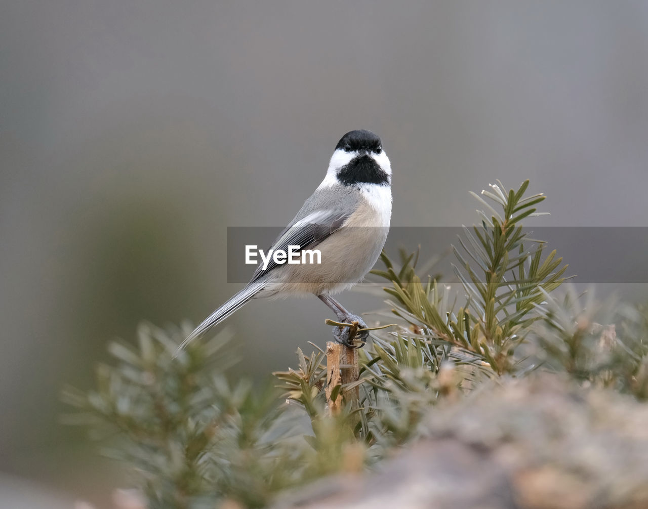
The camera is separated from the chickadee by 388 mm.
